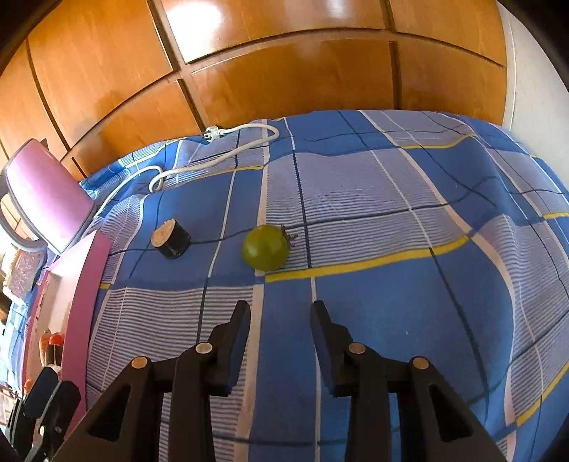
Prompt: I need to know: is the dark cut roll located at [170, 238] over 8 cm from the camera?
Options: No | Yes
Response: Yes

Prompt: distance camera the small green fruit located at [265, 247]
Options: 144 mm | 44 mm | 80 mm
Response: 144 mm

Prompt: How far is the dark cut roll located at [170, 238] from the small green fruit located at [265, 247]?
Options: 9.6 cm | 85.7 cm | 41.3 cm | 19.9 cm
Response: 9.6 cm

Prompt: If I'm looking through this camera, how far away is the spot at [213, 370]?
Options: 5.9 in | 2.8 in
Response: 2.8 in

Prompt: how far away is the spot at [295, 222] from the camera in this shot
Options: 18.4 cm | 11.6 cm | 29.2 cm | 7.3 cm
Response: 18.4 cm

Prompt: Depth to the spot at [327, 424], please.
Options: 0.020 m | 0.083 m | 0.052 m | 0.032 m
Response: 0.083 m

